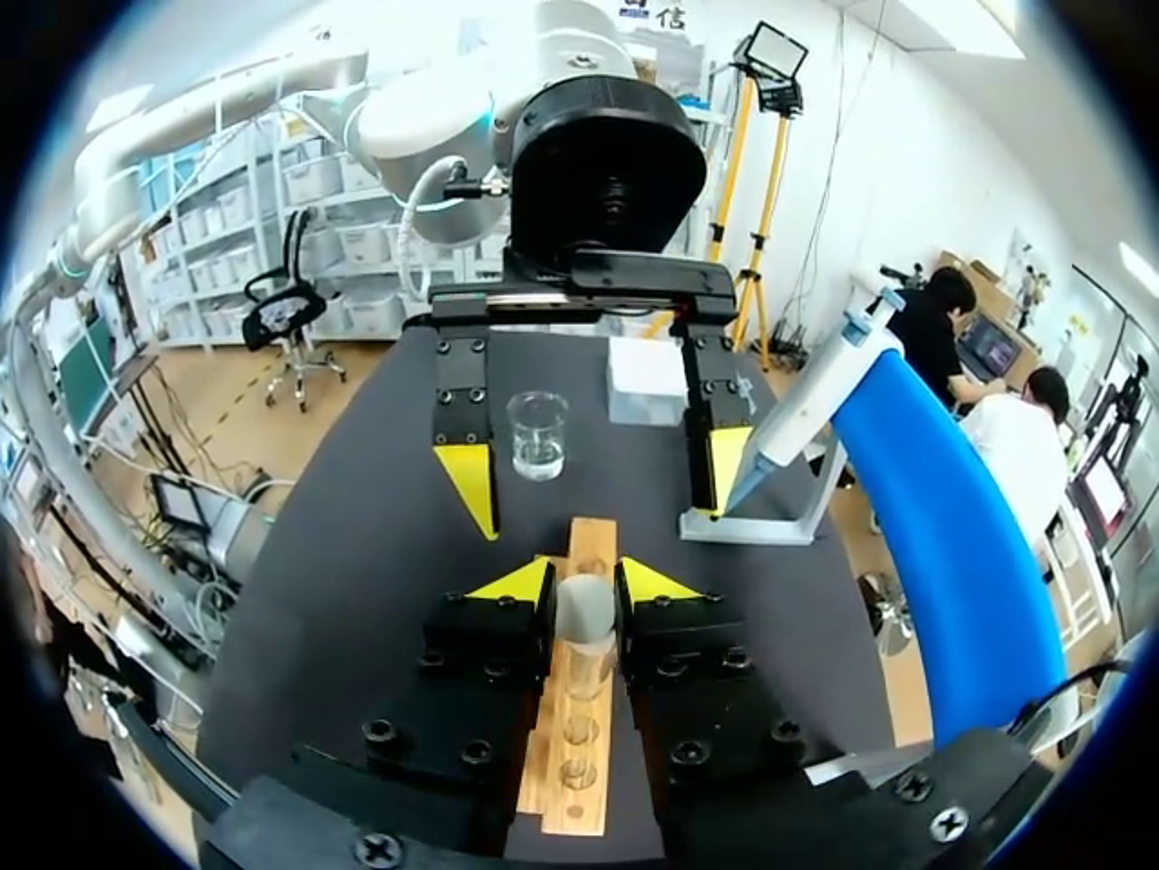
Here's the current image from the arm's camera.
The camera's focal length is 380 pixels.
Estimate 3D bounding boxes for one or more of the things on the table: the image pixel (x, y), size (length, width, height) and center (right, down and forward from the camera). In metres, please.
glass beaker: [536, 419], [0.061, 0.059, 0.080], [-0.047, 0.005, 0.429] m

